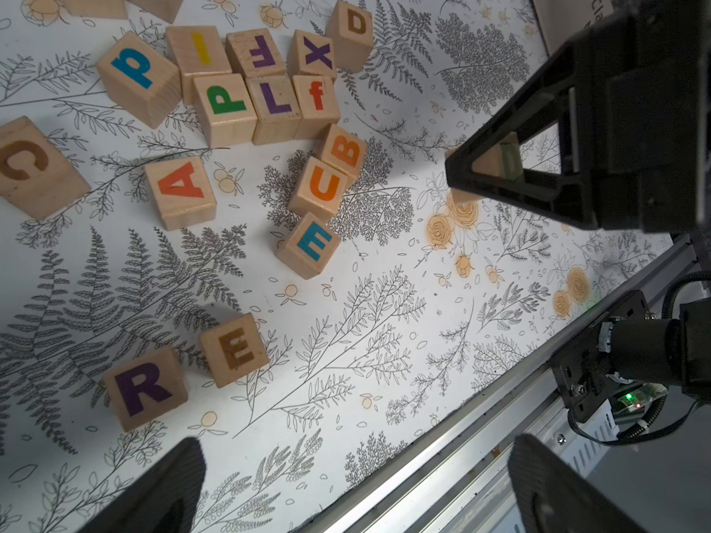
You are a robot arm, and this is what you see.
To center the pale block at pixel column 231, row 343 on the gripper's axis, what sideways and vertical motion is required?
left 0.067 m, down 0.026 m
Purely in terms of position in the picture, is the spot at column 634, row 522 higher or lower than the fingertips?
lower
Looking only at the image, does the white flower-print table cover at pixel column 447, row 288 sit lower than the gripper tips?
no
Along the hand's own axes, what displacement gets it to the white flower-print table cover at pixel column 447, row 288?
right 0.086 m, down 0.055 m, forward 0.186 m
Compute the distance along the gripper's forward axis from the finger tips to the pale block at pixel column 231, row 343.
0.077 m
